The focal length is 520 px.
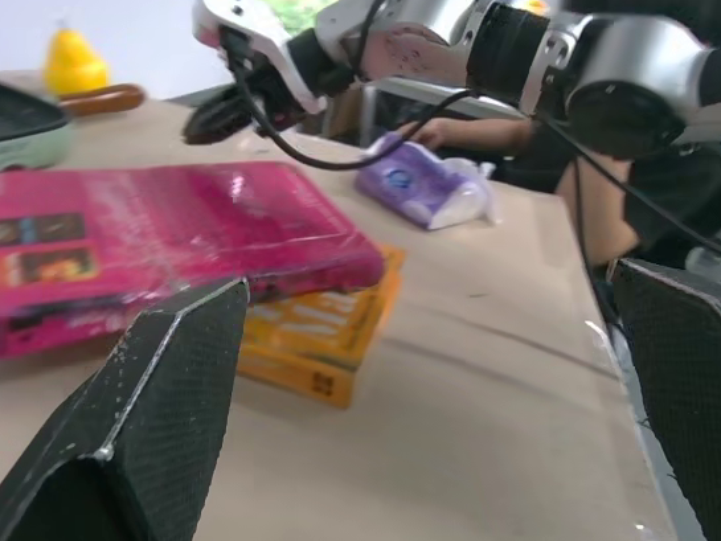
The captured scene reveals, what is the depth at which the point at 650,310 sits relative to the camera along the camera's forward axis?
8.7cm

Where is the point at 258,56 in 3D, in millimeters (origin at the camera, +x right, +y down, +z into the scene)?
(-69, -147, 359)

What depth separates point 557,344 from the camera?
1.281ft

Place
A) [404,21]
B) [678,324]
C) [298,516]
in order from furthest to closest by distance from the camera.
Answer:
[404,21]
[298,516]
[678,324]

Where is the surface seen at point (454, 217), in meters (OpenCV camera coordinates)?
(0.097, -0.054, 0.536)

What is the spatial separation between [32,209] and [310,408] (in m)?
0.208

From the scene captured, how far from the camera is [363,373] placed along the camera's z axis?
332 mm

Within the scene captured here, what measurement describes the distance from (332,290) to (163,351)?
28.4cm

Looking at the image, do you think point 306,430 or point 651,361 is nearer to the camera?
point 651,361

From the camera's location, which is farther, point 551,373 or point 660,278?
point 551,373

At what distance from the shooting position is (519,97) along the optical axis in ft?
1.097

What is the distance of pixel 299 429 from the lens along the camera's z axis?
0.282 m

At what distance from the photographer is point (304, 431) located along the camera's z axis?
0.925ft

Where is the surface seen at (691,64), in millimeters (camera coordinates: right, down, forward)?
(187, -117, 286)

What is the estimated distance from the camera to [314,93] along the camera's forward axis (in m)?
0.375

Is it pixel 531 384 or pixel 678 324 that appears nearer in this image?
pixel 678 324

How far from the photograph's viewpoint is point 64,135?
1.605ft

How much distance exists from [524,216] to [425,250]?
181mm

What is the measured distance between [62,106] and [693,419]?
646 millimetres

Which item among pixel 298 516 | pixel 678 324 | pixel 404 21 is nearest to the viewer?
pixel 678 324

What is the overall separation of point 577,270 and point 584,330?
10.6 centimetres

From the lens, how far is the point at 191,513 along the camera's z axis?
0.074 m

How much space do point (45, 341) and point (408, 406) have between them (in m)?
0.196
